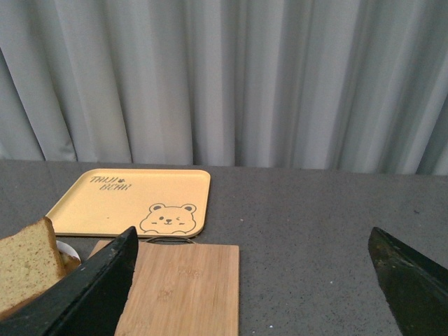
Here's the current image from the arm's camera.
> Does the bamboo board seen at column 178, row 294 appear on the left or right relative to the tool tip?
Left
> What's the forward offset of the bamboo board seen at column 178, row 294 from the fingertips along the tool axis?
Roughly 6.6 in
